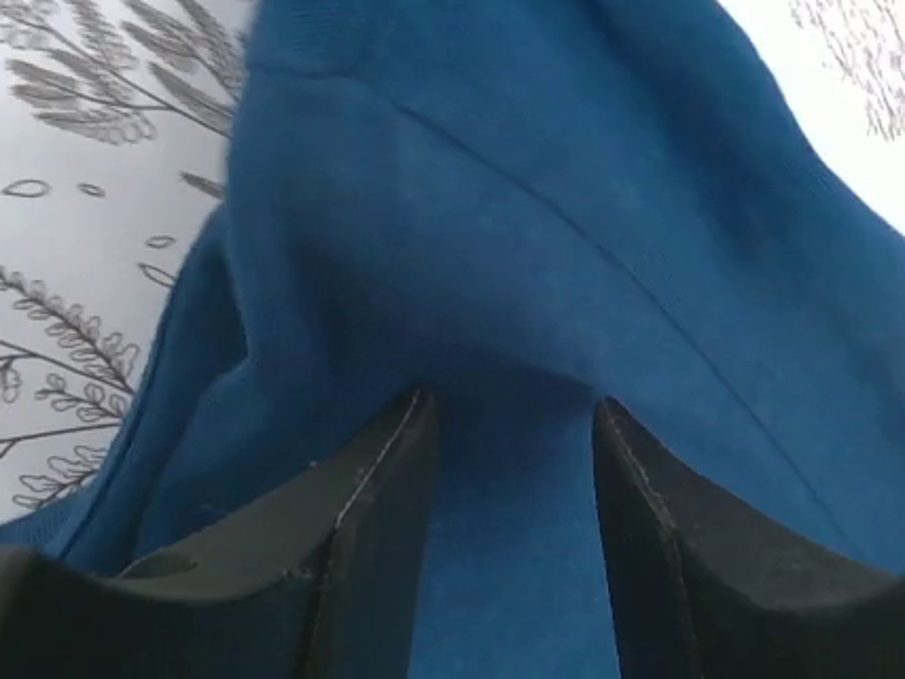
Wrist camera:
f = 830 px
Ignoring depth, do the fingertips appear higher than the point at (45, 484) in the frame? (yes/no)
Yes.
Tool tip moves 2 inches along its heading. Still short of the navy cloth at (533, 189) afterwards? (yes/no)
No.
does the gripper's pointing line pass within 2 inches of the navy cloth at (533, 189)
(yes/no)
Yes.
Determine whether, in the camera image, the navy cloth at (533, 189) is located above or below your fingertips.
Above.
